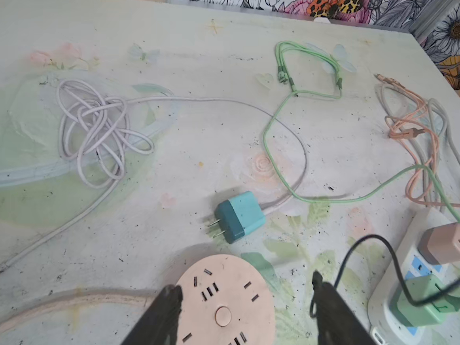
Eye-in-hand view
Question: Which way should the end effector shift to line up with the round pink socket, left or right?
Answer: left

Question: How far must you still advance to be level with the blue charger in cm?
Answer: 16.8

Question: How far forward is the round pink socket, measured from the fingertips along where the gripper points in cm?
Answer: 8.6

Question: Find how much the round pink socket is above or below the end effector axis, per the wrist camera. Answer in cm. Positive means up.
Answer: -14.8

